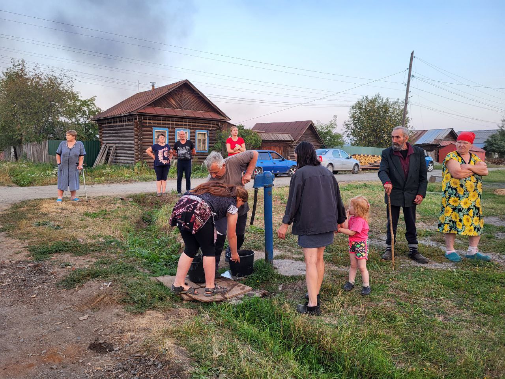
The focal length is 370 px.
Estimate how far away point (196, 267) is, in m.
4.367
